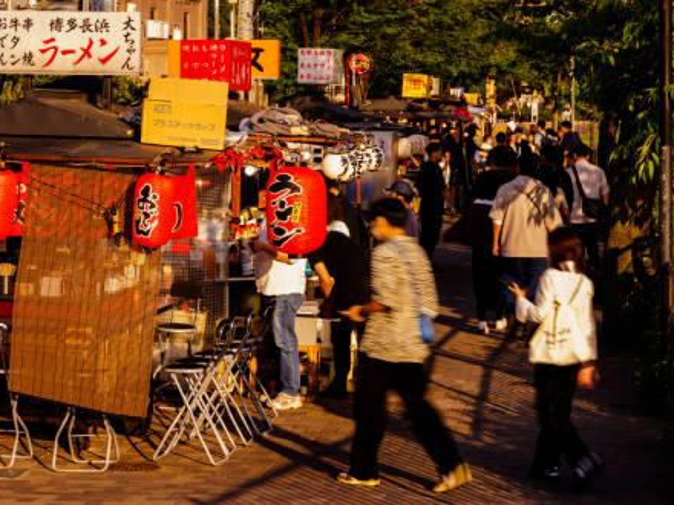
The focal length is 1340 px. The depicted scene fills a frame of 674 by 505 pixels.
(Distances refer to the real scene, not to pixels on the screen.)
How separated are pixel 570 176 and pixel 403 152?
680 cm

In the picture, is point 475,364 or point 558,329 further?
point 475,364

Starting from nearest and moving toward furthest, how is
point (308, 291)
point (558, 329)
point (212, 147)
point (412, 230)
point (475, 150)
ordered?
point (558, 329), point (212, 147), point (308, 291), point (412, 230), point (475, 150)

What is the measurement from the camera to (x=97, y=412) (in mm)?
10378

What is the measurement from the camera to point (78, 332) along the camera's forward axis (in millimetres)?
10299

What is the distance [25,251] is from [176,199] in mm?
1254

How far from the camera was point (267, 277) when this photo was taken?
1193 centimetres

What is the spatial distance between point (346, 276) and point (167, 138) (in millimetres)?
2034

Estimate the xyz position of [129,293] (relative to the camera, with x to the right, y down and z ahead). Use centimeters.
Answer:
(-160, 31, 1032)

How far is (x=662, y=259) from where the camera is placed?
12.8 meters

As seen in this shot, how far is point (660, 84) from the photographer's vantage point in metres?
12.7

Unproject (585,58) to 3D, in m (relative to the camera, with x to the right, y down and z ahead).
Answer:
(2.68, -2.08, 14.45)

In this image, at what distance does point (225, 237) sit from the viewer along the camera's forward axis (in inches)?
487

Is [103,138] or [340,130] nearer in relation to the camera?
[103,138]

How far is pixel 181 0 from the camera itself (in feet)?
230

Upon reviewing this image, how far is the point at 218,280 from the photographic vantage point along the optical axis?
1213 cm

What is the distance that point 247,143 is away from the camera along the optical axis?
12690mm

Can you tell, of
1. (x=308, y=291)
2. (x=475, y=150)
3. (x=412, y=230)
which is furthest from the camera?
(x=475, y=150)

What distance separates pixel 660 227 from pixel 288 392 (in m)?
3.86

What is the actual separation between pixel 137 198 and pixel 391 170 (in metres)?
14.1

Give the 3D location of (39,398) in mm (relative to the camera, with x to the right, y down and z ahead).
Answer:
(-2300, 1129, 10344)

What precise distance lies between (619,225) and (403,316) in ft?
24.5

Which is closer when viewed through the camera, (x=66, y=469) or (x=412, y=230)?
(x=66, y=469)
